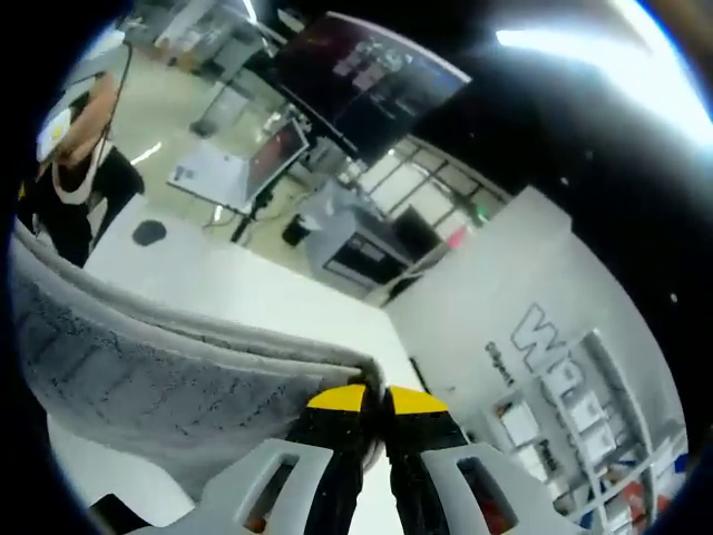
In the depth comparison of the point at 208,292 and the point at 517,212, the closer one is the point at 208,292.
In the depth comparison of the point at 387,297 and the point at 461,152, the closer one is the point at 387,297.
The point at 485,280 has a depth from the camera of 8.1 feet.
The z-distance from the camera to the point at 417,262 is 9.1 feet.
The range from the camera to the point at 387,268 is 9.0 feet.
